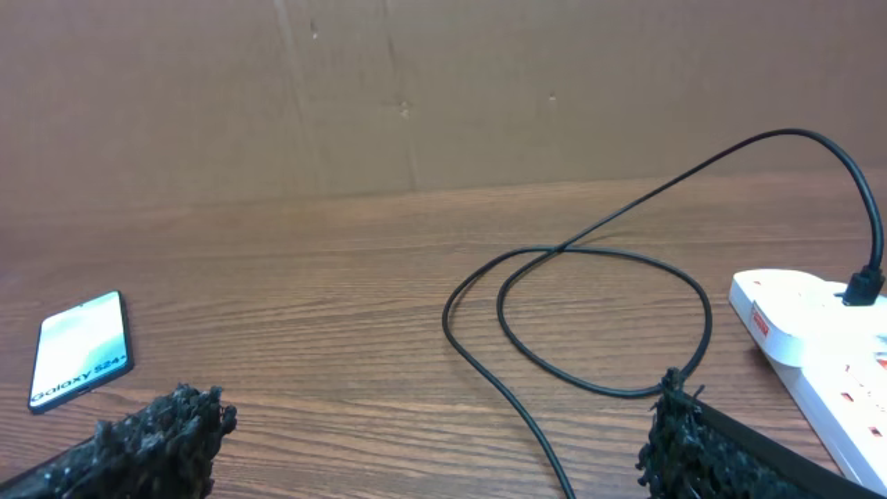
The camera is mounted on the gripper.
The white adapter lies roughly 27.5 cm from the fingertips.
